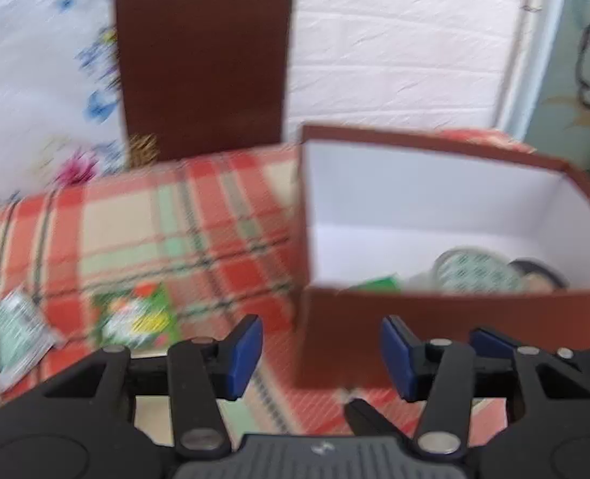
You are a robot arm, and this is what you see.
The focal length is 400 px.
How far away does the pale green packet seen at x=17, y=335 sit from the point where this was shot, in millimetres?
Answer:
225 millimetres
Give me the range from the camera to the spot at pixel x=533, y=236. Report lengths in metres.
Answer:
0.39 metres
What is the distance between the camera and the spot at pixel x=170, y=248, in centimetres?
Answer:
34 centimetres
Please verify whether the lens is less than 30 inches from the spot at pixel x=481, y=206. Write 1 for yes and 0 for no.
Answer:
1
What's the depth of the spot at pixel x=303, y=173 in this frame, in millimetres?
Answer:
259 millimetres
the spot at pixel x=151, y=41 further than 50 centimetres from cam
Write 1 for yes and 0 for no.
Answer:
0
